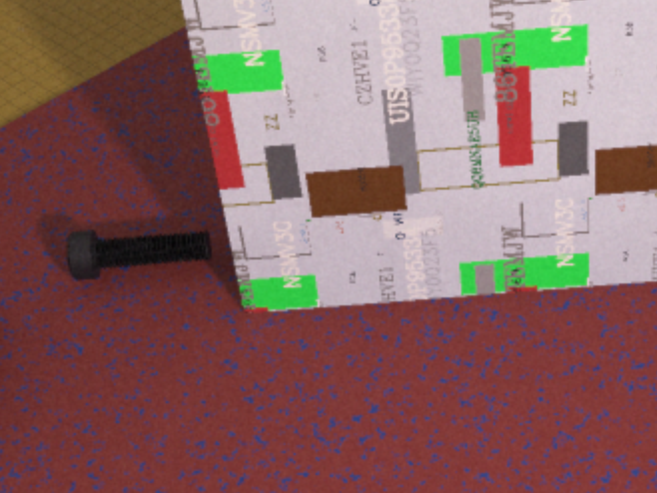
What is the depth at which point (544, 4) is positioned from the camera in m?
0.55

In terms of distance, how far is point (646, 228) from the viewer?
61.6 centimetres

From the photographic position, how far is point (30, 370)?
63.6 cm

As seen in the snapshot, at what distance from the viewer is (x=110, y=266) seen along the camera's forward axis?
664mm

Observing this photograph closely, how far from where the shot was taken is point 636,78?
0.57 meters

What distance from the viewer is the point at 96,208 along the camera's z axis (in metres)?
0.70

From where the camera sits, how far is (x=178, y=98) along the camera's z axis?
74.8cm

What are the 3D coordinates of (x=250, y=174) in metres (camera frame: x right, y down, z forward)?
(-0.027, -0.025, 0.600)

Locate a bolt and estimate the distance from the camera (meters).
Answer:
(132,250), 0.659 meters

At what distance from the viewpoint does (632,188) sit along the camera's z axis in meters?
0.60

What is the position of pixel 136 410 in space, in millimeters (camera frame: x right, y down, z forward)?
(-68, 58, 615)
